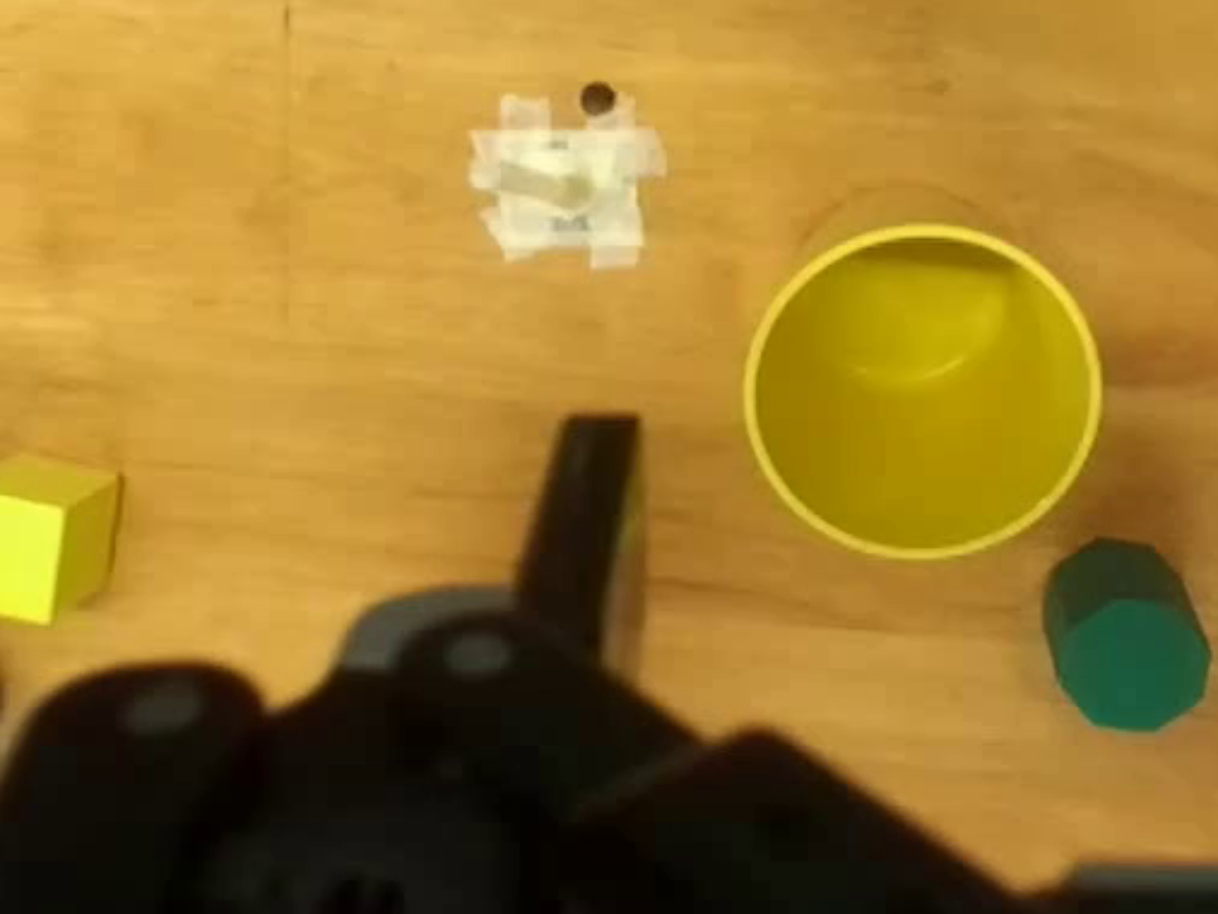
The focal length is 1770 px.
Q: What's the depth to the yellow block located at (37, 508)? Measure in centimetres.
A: 45.7 centimetres.
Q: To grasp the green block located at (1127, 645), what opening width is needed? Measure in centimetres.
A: 3.8 centimetres
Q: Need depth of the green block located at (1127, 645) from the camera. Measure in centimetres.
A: It's 45.0 centimetres away.
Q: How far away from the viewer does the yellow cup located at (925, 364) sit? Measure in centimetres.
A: 46.8 centimetres from the camera.
